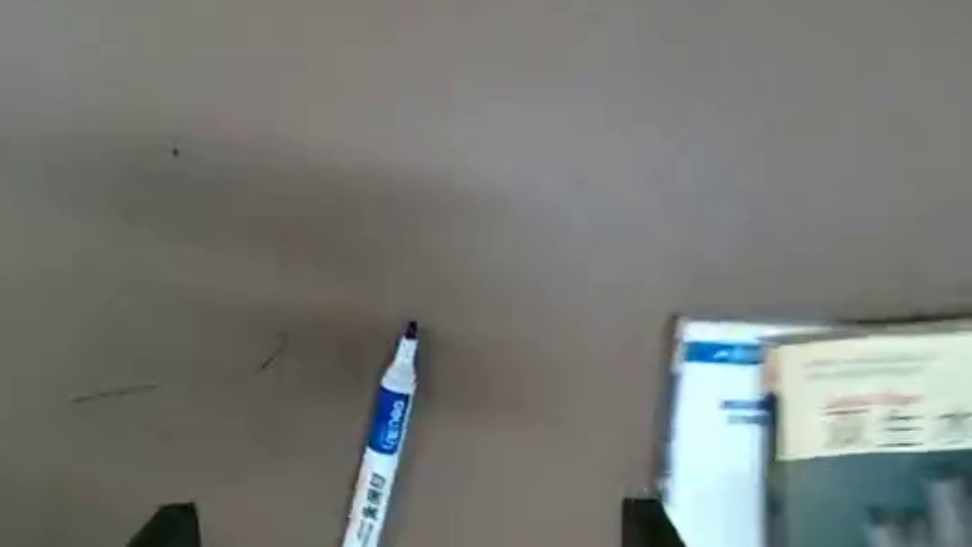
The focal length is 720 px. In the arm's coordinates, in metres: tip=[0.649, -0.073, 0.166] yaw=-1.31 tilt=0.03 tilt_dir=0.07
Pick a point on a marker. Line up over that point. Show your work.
Marker: at (400, 381)
Going straight down, the gripper lands at: (436, 348)
Offset right in the picture ~ -0.016 m
Offset up in the picture ~ -0.013 m
Picture right, in the arm's axes = (cos(yaw), sin(yaw)) = (cos(-1.31), sin(-1.31)) = (0.258, -0.966)
Picture up, in the arm's axes = (-sin(yaw), cos(yaw)) = (0.966, 0.258)
Move = offset right * picture right + offset up * picture up = -0.016 * (0.258, -0.966) + (-0.013) * (0.966, 0.258) = (-0.017, 0.012) m
New position = tip + move = (0.649, -0.073) + (-0.017, 0.012) = (0.632, -0.061) m
Length of the move = sqrt((-0.017)**2 + 0.012**2) = 0.021 m
Lined up already (within 0.02 m)? 0.021 >= 0.02, so no
